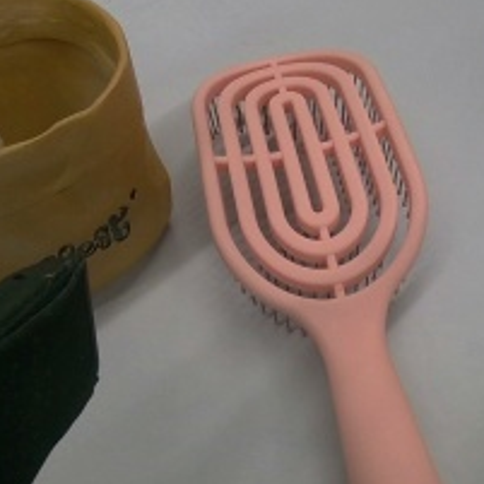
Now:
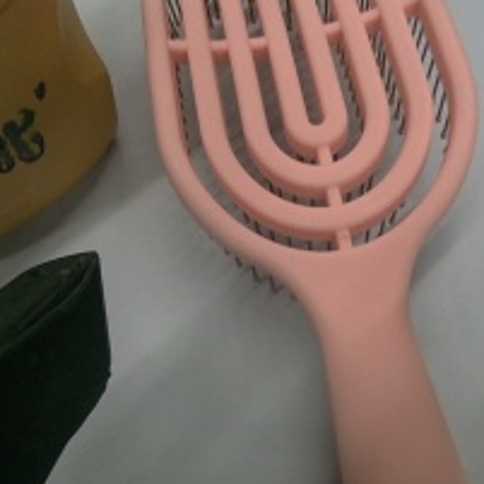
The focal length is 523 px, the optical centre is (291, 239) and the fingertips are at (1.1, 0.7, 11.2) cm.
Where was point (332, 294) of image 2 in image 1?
[332, 330]
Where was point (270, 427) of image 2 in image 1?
[291, 431]
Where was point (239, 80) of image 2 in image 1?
[263, 182]
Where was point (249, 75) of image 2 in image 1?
[270, 178]
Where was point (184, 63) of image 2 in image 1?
[225, 171]
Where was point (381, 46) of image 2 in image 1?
[361, 157]
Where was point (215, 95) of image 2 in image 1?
[247, 191]
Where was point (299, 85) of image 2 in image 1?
[305, 184]
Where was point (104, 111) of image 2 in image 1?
[165, 204]
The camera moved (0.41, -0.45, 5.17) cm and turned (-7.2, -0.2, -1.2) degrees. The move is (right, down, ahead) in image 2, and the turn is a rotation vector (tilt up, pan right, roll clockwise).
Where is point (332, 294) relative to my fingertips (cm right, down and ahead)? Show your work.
In image 1: (332, 330)
Lens distortion: small
Corrected for the turn = (332, 330) rotated by (7.2, 0.2, 1.2) degrees = (332, 264)
Disparity in y = 264 − 294 = -30 px
Pixels from centre = 264 − 239 = 25 px
Depth = (focal length × move down − pixels from centre × move ahead) ÷ disparity = (523 × (-0.45) − 25 × 5.17) ÷ (-30) = (-235.35 − 129.25) ÷ (-30) = -364.6 ÷ (-30) = 12.2 cm
Right of the camera = (x − centre x) × depth ÷ focal length = (332 − 291) × 12.2 ÷ 523 = 1.0 cm
Down from the camera = (y − centre y) × depth ÷ focal length = (294 − 239) × 12.2 ÷ 523 = 1.3 cm
From the fingertips = (right, down, depth) − fingertips = (1.0, 1.3, 12.2) − (1.1, 0.7, 11.2) = (-0.1, 0.6, 1.0) cm
Between the fingers? maybe
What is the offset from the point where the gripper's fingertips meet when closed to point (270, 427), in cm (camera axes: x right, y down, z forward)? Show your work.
In image 1: (291, 431)
Lens distortion: small
Corrected for the turn = (291, 431) rotated by (7.2, 0.2, 1.2) degrees = (290, 359)
Disparity in y = 359 − 427 = -68 px
Pixels from centre = 359 − 239 = 120 px
Depth = (focal length × move down − pixels from centre × move ahead) ÷ disparity = (523 × (-0.45) − 120 × 5.17) ÷ (-68) = (-235.35 − 620.4) ÷ (-68) = -855.75 ÷ (-68) = 12.6 cm
Right of the camera = (x − centre x) × depth ÷ focal length = (270 − 291) × 12.6 ÷ 523 = -0.5 cm
Down from the camera = (y − centre y) × depth ÷ focal length = (427 − 239) × 12.6 ÷ 523 = 4.5 cm
From the fingertips = (right, down, depth) − fingertips = (-0.5, 4.5, 12.6) − (1.1, 0.7, 11.2) = (-1.6, 3.8, 1.4) cm
Between the fingers? no
